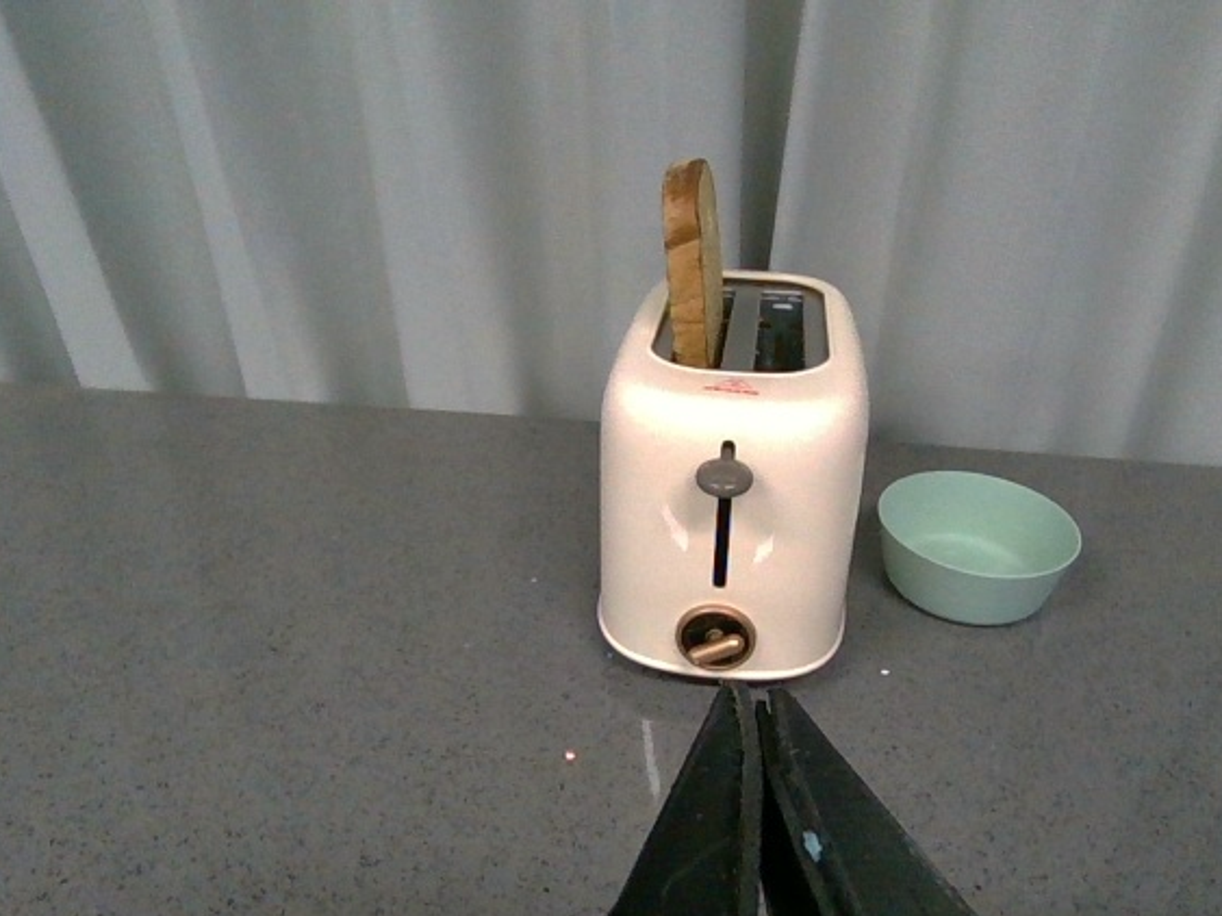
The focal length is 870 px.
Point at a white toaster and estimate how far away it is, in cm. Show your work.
Location: (730, 461)
Edge pixels: (601, 473), (859, 476)
Span in the image = sqrt((859 - 601)^2 + (476 - 473)^2) = 258 px
Physical span: about 11.9 cm
Depth = focal length * physical span / span in the image = 870 * 11.9 / 258 = 40.1 cm
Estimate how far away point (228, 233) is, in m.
0.658
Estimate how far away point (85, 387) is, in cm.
78.4
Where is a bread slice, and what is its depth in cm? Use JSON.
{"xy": [686, 189], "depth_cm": 40.7}
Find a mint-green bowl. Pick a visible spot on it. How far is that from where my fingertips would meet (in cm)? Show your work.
Where the fingertips would meet: at (745, 716), depth: about 10.2 cm
Mint-green bowl: at (982, 548), depth: about 57.3 cm
Forward = object depth - fingertip depth = 57.3 - 10.2 = 47.1 cm
Right of the fingertips: about 19.8 cm
Down from the fingertips: about -1.2 cm
Distance = sqrt(forward^2 + right^2 + down^2) = sqrt(47.1^2 + 19.8^2 + (-1.2)^2) = 51.1 cm
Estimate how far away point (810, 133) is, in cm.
57.3
